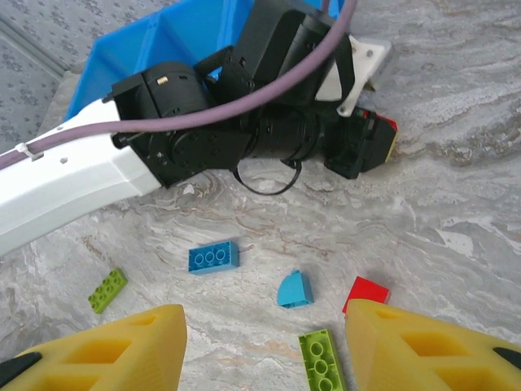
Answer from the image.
The side offset from the fingertips to the green brick at 115,281 works out to 21.7 centimetres to the left.
The separation between the fingertips and the blue brick at 220,257 measures 31.8 centimetres.
The remaining forward travel before the fingers are even with the green brick at 115,281 is 30.2 centimetres.
